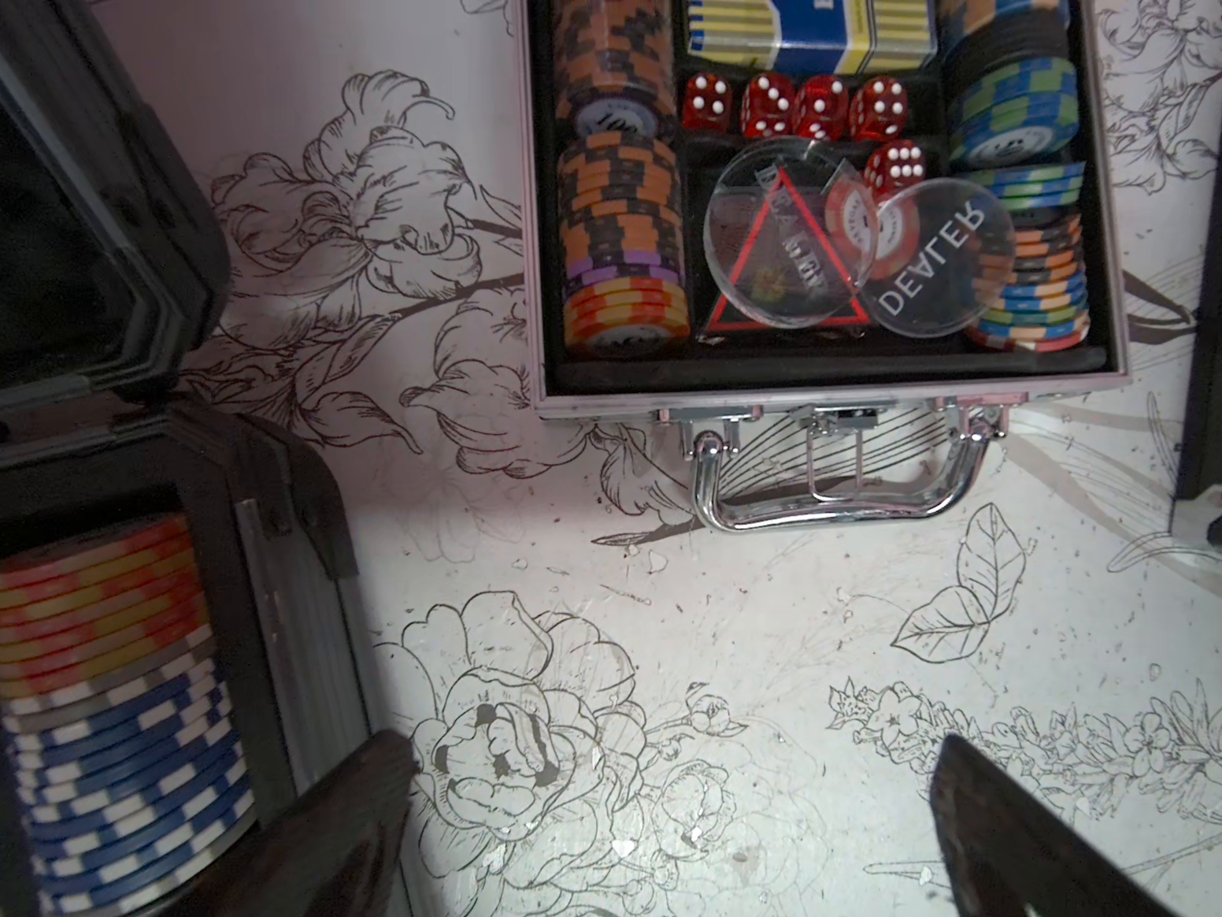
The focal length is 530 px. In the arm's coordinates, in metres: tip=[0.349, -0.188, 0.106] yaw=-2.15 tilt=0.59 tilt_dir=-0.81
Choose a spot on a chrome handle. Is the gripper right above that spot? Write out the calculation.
Chrome handle: pixel (868, 506)
Going straight down, the gripper lands at: (634, 643)
Offset right in the image ≈ 0.085 m
Offset up in the image ≈ 0.045 m
Image right, in the arm's axes = (cos(yaw), sin(yaw)) = (cos(-2.15), sin(-2.15)) = (-0.547, -0.837)
Image up, in the arm's axes = (-sin(yaw), cos(yaw)) = (0.837, -0.547)
Move = offset right × image right + offset up × image up = 0.085 × (-0.547, -0.837) + 0.045 × (0.837, -0.547) = (-0.009, -0.096) m
Goal = tip + move = (0.349, -0.188) + (-0.009, -0.096) = (0.340, -0.284) m
Length of the move = √((-0.009)² + (-0.096)²) = 0.096 m
Lined up (within 0.02 m)? 0.096 ≥ 0.02, so no
